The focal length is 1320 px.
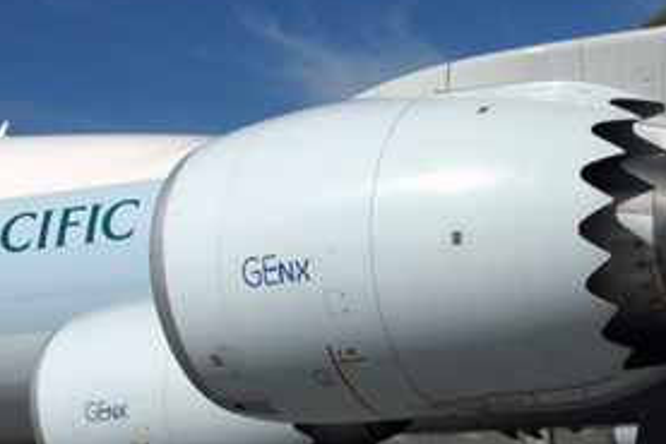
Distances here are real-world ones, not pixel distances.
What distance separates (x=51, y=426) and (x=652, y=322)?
7.94 m

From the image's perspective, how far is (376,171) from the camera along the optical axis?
11719 millimetres

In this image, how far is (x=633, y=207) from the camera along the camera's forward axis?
36.8ft

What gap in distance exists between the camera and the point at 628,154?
11559 mm

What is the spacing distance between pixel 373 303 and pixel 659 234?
2.43 metres

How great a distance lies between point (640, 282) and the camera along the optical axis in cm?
1121

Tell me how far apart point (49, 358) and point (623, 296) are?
321 inches

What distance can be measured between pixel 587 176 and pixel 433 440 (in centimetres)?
3701

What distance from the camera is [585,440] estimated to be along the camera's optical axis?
47294mm

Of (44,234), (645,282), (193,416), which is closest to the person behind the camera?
(645,282)

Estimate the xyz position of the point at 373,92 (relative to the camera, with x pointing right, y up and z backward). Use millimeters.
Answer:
(425, 1373, -14076)

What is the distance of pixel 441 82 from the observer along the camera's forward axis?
44.6 feet

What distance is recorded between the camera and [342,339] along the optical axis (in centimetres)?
1162

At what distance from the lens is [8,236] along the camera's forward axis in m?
19.5

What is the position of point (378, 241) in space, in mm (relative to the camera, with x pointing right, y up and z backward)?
(388, -167, -11430)

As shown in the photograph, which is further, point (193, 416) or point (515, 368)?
point (193, 416)

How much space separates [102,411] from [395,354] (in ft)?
18.1

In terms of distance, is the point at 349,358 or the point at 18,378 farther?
the point at 18,378

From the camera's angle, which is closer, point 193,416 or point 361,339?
point 361,339

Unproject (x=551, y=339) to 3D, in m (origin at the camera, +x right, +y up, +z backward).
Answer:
(1.81, -0.98, -11.16)

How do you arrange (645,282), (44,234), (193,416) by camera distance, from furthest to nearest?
(44,234), (193,416), (645,282)

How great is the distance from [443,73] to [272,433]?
452 centimetres

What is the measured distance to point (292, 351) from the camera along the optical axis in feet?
39.0
